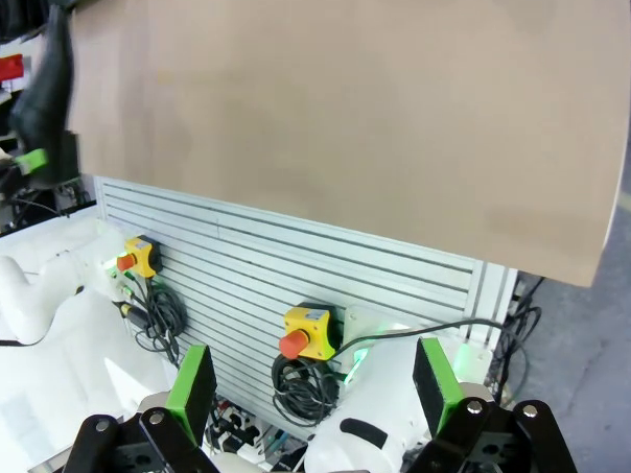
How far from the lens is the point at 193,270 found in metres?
0.823

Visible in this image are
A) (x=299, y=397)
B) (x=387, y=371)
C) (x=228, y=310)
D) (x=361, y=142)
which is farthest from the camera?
(x=228, y=310)

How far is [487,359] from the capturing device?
19.55 inches

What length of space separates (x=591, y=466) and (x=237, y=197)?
1.903m

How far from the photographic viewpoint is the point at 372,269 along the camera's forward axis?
0.567 metres

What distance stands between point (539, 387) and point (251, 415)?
3.672 ft

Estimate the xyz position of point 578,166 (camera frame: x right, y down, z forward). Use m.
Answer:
(0.222, -0.060, 0.262)

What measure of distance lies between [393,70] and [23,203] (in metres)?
3.857

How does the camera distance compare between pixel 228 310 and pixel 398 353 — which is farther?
pixel 228 310

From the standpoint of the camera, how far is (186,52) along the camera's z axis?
44.5 cm

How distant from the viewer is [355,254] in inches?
22.63

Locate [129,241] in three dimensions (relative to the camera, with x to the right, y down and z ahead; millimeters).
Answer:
(-454, 11, 849)

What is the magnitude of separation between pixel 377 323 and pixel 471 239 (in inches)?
11.44

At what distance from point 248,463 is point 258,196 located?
69.0 cm

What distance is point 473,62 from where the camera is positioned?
28.3 cm

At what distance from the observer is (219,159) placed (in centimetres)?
47.4

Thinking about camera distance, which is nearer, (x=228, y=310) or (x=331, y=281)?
(x=331, y=281)

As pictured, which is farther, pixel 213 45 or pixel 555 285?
pixel 555 285

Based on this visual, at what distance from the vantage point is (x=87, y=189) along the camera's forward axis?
2.746m

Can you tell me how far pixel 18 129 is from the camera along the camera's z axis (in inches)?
15.35

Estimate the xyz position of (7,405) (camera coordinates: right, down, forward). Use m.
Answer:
(-1.185, 0.649, 0.998)

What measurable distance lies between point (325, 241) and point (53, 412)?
4.580 feet

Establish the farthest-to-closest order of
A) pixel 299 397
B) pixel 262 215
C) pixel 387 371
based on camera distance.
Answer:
pixel 299 397, pixel 262 215, pixel 387 371
